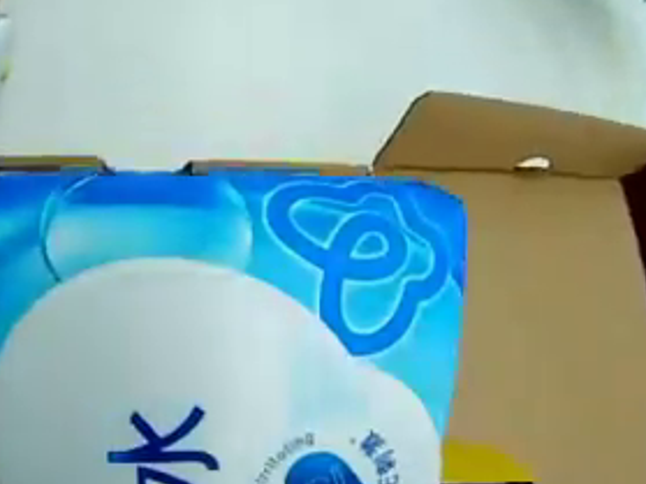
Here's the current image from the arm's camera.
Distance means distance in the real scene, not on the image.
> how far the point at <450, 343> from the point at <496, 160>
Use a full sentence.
The real-world distance between the point at <450, 343> and the point at <496, 160> is approximately 4.5 in.
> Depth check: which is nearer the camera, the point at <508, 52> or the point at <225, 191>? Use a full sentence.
In the comparison between the point at <508, 52> and the point at <225, 191>, the closer to the camera is the point at <225, 191>.
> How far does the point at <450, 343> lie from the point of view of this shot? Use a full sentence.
Looking through the camera, the point at <450, 343> is about 3.4 in away.
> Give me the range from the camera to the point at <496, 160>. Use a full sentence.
The camera sees the point at <496, 160> at a depth of 7.1 in.
